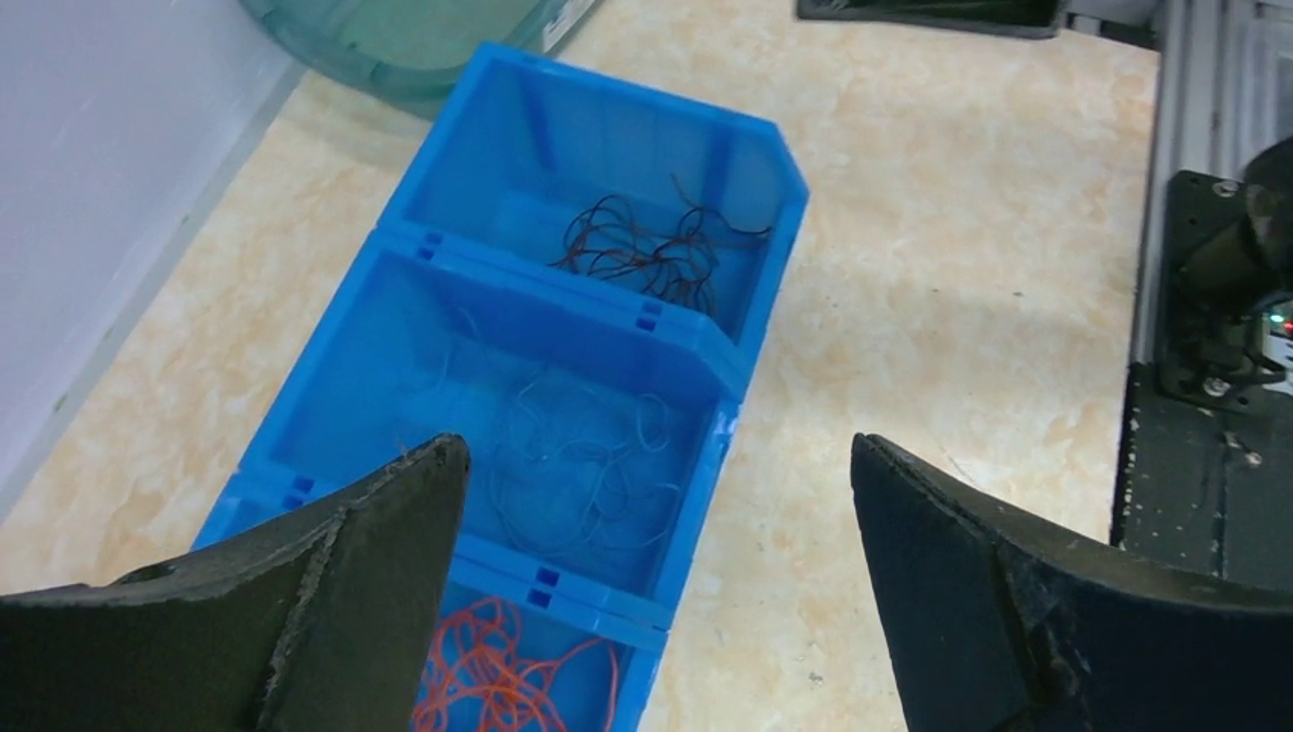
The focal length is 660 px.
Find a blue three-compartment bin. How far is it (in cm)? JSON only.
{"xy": [496, 343], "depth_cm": 46.5}
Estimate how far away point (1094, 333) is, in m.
0.487
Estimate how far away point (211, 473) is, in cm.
44.4
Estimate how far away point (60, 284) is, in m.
0.454
